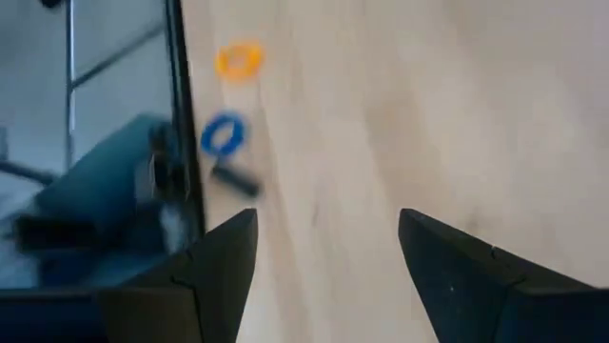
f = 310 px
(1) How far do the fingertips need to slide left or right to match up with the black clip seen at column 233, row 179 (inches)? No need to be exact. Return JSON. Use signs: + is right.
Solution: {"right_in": -3}
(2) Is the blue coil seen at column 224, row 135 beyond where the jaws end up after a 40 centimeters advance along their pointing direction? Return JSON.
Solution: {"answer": false}
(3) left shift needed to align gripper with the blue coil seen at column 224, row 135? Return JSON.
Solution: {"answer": true}
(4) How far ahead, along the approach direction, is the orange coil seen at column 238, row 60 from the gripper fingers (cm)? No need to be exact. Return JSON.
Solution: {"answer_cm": 28}
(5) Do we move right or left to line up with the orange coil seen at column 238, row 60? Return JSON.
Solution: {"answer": "left"}
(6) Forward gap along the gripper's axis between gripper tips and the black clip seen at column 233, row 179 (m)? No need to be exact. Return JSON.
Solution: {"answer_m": 0.19}
